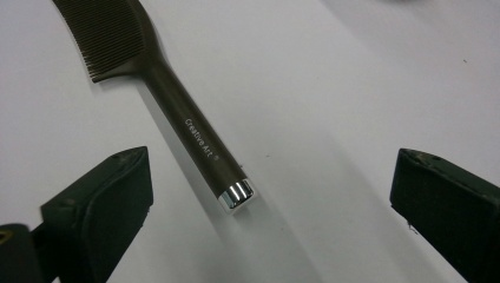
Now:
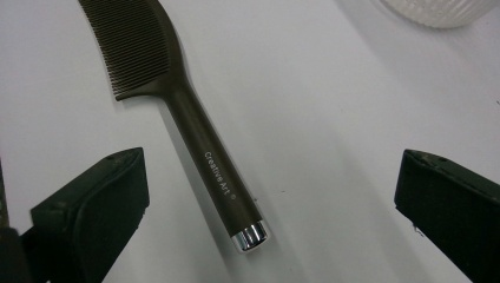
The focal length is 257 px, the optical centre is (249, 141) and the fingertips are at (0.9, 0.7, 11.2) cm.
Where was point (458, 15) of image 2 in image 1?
out of view
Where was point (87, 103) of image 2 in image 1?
[64, 88]
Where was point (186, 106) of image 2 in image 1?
[163, 80]
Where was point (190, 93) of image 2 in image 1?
[166, 68]
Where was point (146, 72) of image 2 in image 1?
[122, 54]
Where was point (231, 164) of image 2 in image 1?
[213, 130]
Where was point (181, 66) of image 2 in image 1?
[155, 46]
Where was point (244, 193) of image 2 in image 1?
[228, 156]
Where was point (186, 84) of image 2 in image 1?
[162, 60]
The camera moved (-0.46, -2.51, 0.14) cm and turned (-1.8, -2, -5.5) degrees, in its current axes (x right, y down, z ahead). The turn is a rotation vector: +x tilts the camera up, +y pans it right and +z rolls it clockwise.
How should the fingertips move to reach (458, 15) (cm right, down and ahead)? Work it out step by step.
In image 1: out of view, so can't triangulate
Estimated depth ≈ 21.3 cm
Right of the camera = (x - centre x) * depth / focal length = (458 - 249) * 21.3 / 257 = 17.3 cm
Down from the camera = (y - centre y) * depth / focal length = (15 - 141) * 21.3 / 257 = -10.4 cm
From the fingertips = (right, down, depth) - fingertips = (17.3, -10.4, 21.3) - (0.9, 0.7, 11.2) = (16.4, -11.1, 10.1) cm
Between the fingers? no
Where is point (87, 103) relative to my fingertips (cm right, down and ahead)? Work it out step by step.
In image 1: (64, 88)
Lens distortion: small
Without the rotation = (64, 88) rotated by (1.8, 2, 5.5) degrees = (82, 64)
Shift in y = 64 - 103 = -39 px
Pixels from centre = 64 - 141 = -77 px
Depth = (focal length * move down - pixels from centre * move ahead) / shift = (257 * (-2.51) - (-77) * 0.14) / (-39) = (-645.07 - (-10.78)) / (-39) = -634.29 / (-39) = 16.3 cm
Right of the camera = (x - centre x) * depth / focal length = (87 - 249) * 16.3 / 257 = -10.3 cm
Down from the camera = (y - centre y) * depth / focal length = (103 - 141) * 16.3 / 257 = -2.4 cm
From the fingertips = (right, down, depth) - fingertips = (-10.3, -2.4, 16.3) - (0.9, 0.7, 11.2) = (-11.2, -3.1, 5.1) cm
Between the fingers? no
